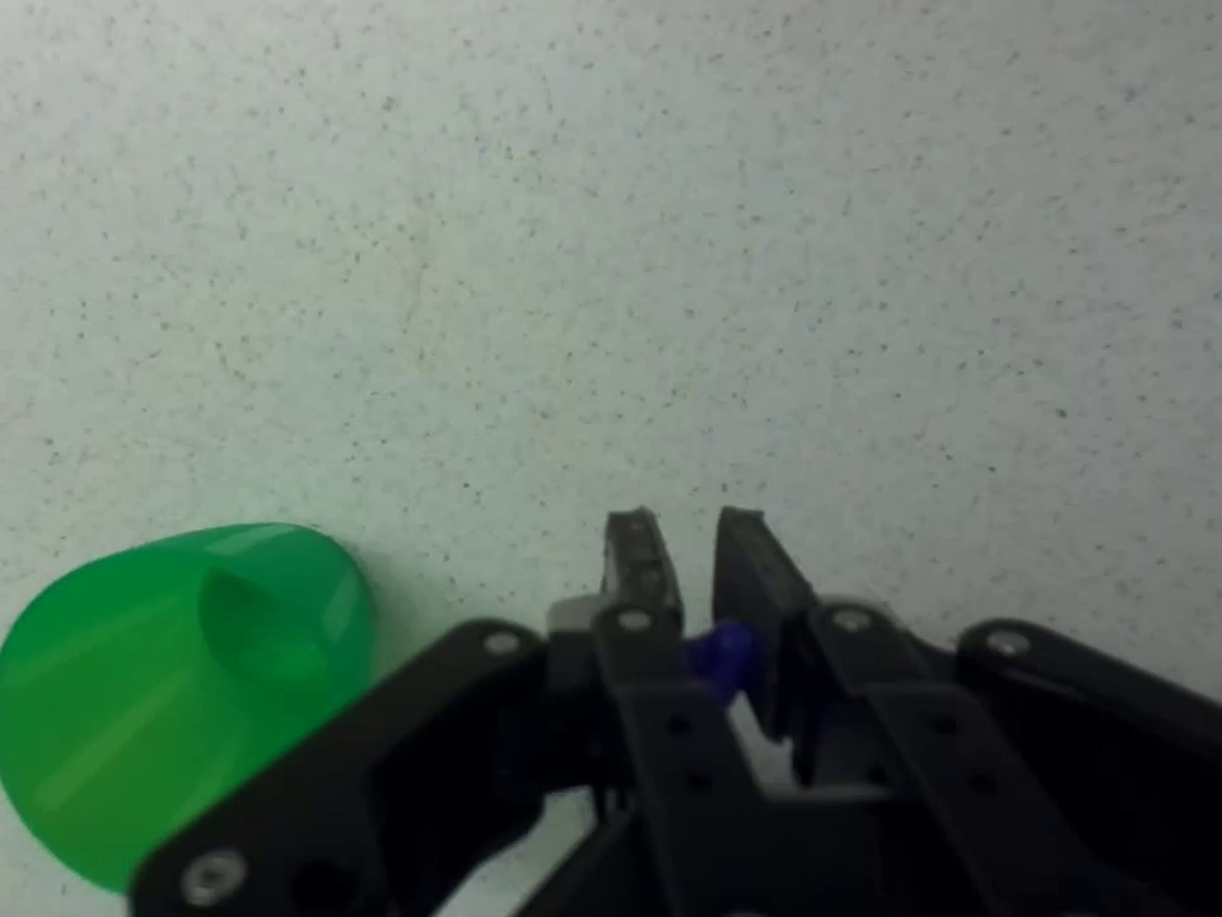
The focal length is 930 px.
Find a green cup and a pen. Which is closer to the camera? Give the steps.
Green cup: at (113, 726), depth ≈ 19.6 cm
Pen: at (728, 652), depth ≈ 14.9 cm
Compare the depths: 14.9 < 19.6
Closer to the camera: pen
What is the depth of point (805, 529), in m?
0.26
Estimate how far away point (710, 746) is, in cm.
9.4
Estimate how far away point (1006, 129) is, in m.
0.24
